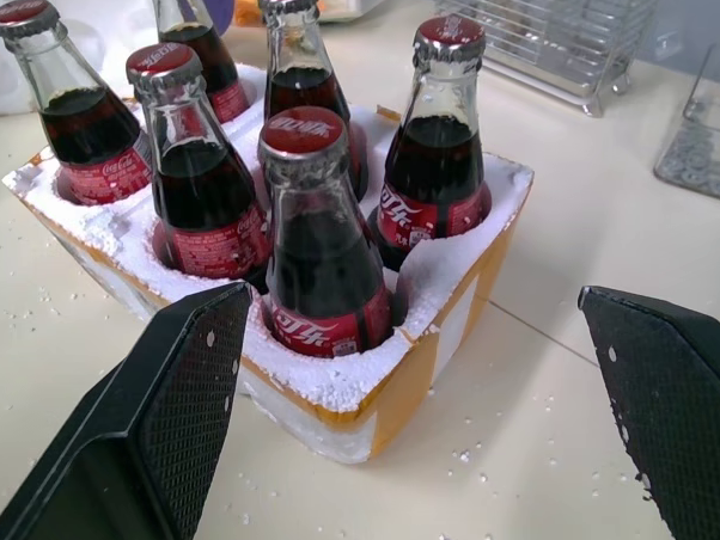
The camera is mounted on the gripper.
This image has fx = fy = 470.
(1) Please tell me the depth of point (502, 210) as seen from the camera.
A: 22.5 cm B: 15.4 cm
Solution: A
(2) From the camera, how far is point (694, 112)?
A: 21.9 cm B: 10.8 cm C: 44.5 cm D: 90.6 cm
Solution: C
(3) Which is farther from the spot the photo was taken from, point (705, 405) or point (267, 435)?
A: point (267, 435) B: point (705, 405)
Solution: A
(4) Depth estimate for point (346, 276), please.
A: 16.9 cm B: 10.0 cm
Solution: A
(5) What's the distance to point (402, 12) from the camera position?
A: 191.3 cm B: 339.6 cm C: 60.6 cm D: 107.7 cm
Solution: C
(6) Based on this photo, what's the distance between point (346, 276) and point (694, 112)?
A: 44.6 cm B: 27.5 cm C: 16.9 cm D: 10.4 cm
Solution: A
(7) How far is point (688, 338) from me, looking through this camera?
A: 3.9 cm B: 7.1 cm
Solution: B
